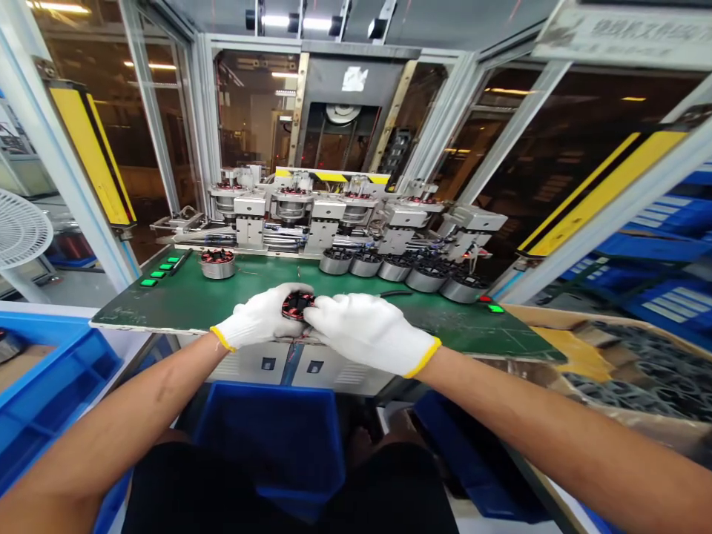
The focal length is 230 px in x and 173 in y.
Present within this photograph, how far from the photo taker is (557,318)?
70.0 cm

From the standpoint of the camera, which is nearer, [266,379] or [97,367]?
[97,367]

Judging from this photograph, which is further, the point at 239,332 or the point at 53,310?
the point at 53,310

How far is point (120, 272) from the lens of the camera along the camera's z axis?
15.19 inches

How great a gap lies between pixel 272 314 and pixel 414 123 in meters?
1.50

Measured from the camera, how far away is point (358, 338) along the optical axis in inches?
9.53

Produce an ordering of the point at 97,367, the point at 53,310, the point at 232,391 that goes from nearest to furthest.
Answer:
the point at 97,367 < the point at 53,310 < the point at 232,391

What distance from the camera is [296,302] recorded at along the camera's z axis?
34.2cm

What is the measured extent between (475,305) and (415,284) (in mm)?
121

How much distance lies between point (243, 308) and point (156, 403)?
0.16 metres

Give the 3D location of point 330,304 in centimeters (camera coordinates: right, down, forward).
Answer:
(-3.0, 5.8, 27.0)

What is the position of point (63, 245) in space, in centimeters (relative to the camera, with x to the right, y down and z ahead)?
(-227.9, -23.5, 122.7)

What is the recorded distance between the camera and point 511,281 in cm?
64.8

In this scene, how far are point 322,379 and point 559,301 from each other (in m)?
2.73

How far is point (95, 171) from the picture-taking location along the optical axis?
25.9 centimetres

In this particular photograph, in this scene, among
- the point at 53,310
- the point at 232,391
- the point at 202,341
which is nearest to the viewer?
the point at 202,341

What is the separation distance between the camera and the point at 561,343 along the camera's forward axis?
2.221ft

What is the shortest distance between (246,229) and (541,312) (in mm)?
713

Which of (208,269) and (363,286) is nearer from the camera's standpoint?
(208,269)

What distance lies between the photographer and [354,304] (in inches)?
10.35

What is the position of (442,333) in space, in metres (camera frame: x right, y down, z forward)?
(0.129, 0.143, 0.441)

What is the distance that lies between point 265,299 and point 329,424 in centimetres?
92.7

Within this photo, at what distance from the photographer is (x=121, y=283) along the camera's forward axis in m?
0.40
